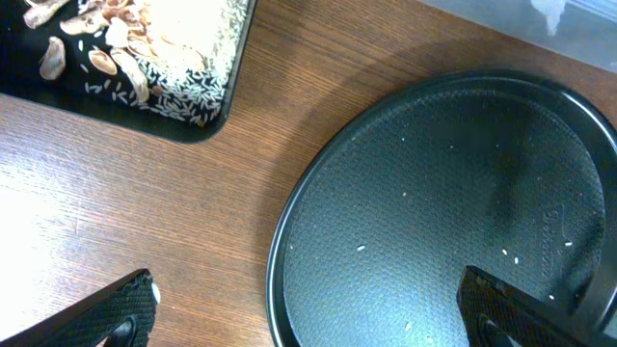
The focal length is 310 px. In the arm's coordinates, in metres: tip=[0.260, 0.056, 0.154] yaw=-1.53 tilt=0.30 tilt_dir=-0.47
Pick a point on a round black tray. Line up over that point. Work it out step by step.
Round black tray: at (434, 194)
Where the gripper would land: (277, 175)
Offset right in the picture ≈ 0.140 m
Offset up in the picture ≈ -0.019 m
Picture right, in the arm's axes = (cos(yaw), sin(yaw)) = (cos(-1.53), sin(-1.53)) = (0.041, -0.999)
Picture up, in the arm's axes = (-sin(yaw), cos(yaw)) = (0.999, 0.041)
Move = offset right × picture right + offset up × picture up = 0.140 × (0.041, -0.999) + (-0.019) × (0.999, 0.041) = (-0.013, -0.141) m
Goal = tip + move = (0.260, 0.056) + (-0.013, -0.141) = (0.247, -0.085) m
Distance to move = √((-0.013)² + (-0.141)²) = 0.142 m
Lined up before the move (within 0.02 m)? 0.142 ≥ 0.02, so no
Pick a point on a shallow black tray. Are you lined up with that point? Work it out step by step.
Shallow black tray: at (207, 120)
Where the gripper would land: (277, 175)
Offset right in the picture ≈ -0.052 m
Offset up in the picture ≈ 0.045 m
Picture right, in the arm's axes = (cos(yaw), sin(yaw)) = (cos(-1.53), sin(-1.53)) = (0.041, -0.999)
Picture up, in the arm's axes = (-sin(yaw), cos(yaw)) = (0.999, 0.041)
Move = offset right × picture right + offset up × picture up = -0.052 × (0.041, -0.999) + 0.045 × (0.999, 0.041) = (0.043, 0.054) m
Goal = tip + move = (0.260, 0.056) + (0.043, 0.054) = (0.303, 0.110) m
Distance to move = √(0.043² + 0.054²) = 0.069 m
Lined up (within 0.02 m)? 0.069 ≥ 0.02, so no
